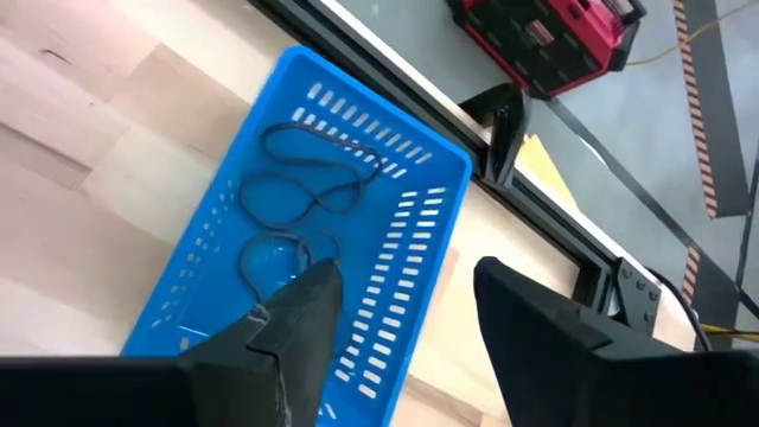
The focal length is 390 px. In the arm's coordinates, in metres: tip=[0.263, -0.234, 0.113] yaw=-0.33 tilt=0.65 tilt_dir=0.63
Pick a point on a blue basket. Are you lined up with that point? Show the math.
Blue basket: at (394, 231)
Going straight down, the gripper lands at: (309, 272)
Offset right in the image ~ 0.051 m
Offset up in the image ~ 0.025 m
Image right, in the arm's axes = (cos(yaw), sin(yaw)) = (cos(-0.33), sin(-0.33)) = (0.946, -0.324)
Image up, in the arm's axes = (-sin(yaw), cos(yaw)) = (0.324, 0.946)
Move = offset right * image right + offset up * image up = 0.051 * (0.946, -0.324) + 0.025 * (0.324, 0.946) = (0.056, 0.007) m
Goal = tip + move = (0.263, -0.234) + (0.056, 0.007) = (0.319, -0.227) m
Distance to move = sqrt(0.056**2 + 0.007**2) = 0.056 m
Lined up (within 0.02 m)? 0.056 >= 0.02, so no
